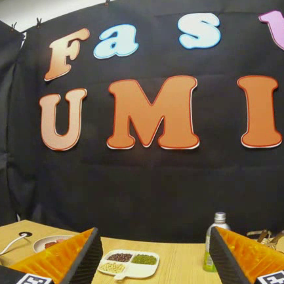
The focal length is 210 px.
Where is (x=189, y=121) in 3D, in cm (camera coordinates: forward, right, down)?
(80.0, 18.1, -8.9)

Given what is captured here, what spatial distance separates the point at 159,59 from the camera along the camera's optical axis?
34.57 inches

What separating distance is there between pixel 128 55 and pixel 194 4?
0.48 meters

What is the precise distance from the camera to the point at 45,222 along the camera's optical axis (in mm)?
1036

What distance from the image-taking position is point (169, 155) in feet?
2.68

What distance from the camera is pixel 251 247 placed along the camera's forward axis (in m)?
0.10

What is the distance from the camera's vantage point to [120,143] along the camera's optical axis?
88.2 cm

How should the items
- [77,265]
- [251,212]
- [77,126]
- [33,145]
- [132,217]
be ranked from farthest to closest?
[33,145] > [77,126] > [132,217] > [251,212] > [77,265]

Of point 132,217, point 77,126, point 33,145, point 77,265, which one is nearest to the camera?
point 77,265

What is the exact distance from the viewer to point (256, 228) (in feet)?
2.24

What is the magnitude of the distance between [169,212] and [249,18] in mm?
1073

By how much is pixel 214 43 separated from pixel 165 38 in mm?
227

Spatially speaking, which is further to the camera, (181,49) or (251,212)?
(181,49)

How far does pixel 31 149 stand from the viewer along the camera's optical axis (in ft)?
3.54

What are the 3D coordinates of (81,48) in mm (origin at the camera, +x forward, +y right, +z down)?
(1038, -336, -581)

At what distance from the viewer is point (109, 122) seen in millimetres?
915

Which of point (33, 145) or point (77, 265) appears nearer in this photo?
point (77, 265)

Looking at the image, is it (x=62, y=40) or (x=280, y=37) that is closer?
(x=280, y=37)

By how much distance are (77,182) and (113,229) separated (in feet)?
0.96

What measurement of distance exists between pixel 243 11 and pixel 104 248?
1.30 m

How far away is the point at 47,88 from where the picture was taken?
3.543 feet

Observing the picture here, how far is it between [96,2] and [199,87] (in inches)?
40.63

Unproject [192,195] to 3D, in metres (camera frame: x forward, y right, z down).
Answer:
(0.771, 0.190, 0.233)
